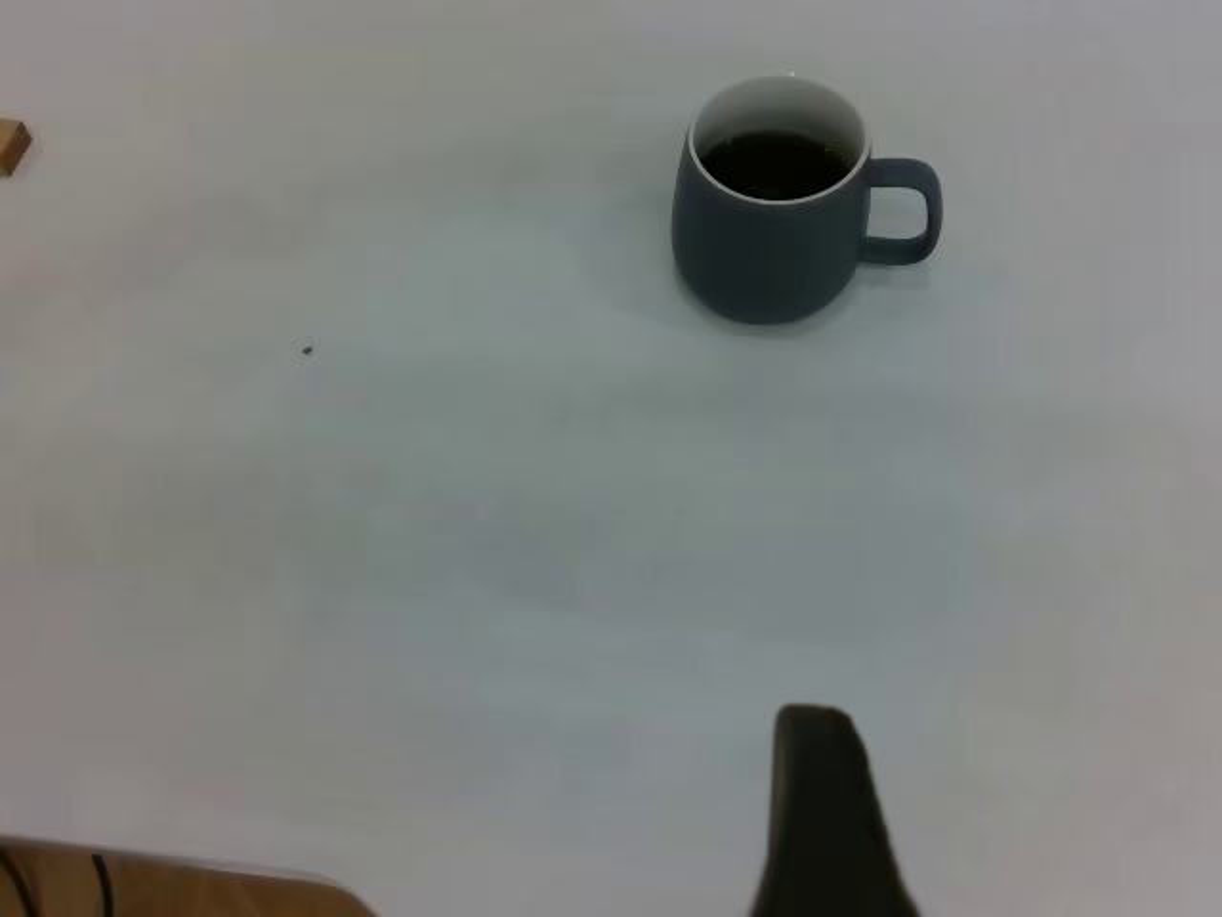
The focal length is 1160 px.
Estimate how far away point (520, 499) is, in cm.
53.8
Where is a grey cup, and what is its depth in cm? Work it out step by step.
Location: (774, 218)
Edges: (739, 85), (840, 291)
Apparent size = sqrt((840 - 739)^2 + (291 - 85)^2) = 229 px
True size ≈ 10.9 cm
Distance = focal length * true size / apparent size = 1160 * 10.9 / 229 = 55.2 cm
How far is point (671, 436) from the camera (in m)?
0.55
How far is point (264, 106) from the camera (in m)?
0.67
